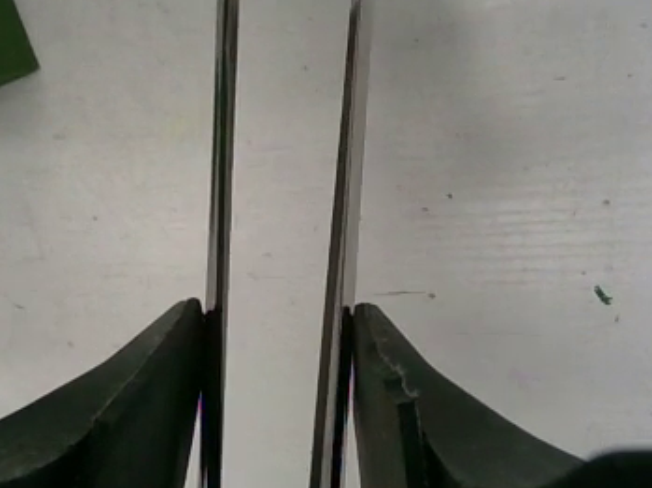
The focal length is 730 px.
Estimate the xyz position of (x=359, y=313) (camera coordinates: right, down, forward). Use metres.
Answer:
(0.006, 0.013, 0.139)

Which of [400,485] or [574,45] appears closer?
[400,485]

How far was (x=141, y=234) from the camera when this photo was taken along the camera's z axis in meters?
0.322

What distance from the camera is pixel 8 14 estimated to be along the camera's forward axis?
298 millimetres

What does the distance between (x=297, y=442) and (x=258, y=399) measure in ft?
0.087

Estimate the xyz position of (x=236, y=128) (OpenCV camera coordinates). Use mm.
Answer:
(-36, -46, 289)

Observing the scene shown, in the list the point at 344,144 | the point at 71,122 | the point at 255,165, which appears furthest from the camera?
the point at 71,122

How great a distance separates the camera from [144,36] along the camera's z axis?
11.37 inches

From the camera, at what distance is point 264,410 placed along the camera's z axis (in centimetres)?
33.2

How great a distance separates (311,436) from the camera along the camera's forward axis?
0.329 metres

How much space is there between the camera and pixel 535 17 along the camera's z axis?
9.44 inches

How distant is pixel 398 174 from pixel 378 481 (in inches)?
7.24

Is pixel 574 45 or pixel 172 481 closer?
pixel 172 481

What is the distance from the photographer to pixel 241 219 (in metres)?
0.302

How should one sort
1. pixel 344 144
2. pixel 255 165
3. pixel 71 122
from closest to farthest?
pixel 344 144
pixel 255 165
pixel 71 122

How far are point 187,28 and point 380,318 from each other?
0.185 m

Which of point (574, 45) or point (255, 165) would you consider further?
point (255, 165)

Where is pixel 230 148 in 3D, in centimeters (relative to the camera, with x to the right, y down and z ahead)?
(-3.8, -3.8, 29.1)

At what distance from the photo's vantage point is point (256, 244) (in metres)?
0.304

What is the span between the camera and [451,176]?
0.877 feet

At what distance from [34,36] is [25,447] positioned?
270mm

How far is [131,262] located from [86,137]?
5.9 cm

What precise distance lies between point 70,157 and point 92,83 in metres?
0.037
